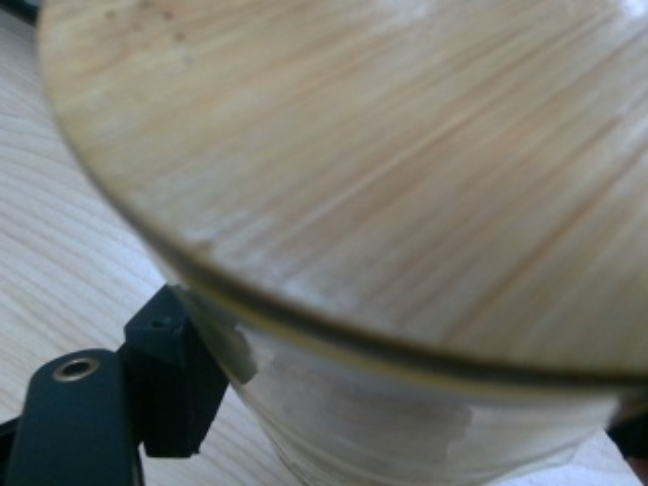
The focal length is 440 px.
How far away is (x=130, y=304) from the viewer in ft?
0.618

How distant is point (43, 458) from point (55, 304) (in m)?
0.155

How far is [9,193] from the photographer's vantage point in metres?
0.219

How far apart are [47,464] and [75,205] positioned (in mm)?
188

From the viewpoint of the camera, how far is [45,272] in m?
0.197

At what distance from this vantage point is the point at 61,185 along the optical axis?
22.2 cm

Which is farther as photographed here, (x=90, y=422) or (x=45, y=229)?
(x=45, y=229)

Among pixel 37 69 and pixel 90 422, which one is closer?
pixel 90 422

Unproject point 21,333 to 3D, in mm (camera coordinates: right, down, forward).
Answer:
(-119, 36, 182)

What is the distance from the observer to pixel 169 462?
15.7cm

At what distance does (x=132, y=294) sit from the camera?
0.191m

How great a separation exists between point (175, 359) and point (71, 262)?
152 millimetres

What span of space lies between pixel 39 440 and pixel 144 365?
19 millimetres

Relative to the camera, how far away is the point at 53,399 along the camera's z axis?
6.3 cm

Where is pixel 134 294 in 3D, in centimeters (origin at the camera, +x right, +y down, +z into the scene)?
(-7.9, 2.2, 19.1)

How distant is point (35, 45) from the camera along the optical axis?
0.277m
